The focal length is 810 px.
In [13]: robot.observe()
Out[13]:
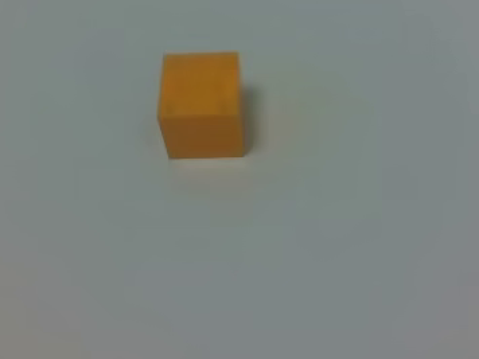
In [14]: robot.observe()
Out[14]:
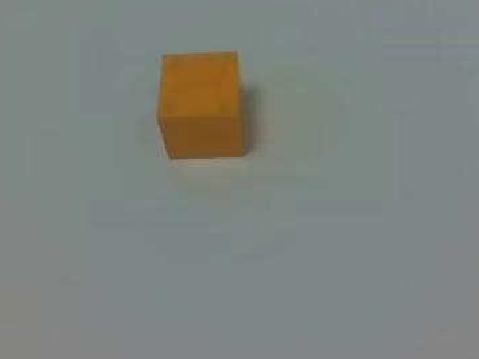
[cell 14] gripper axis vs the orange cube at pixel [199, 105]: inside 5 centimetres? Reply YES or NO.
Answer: NO.
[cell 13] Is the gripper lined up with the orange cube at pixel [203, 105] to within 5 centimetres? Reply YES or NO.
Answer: NO.
